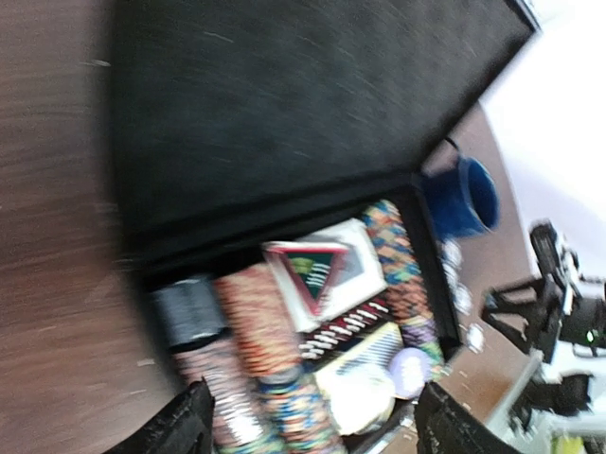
Which side edge, left or right, could the dark blue cup reach only after the longer sideways trip?
Answer:
left
If someone said the camera shows the purple disc on the gripper's left, would you agree or disagree?
Answer:
disagree
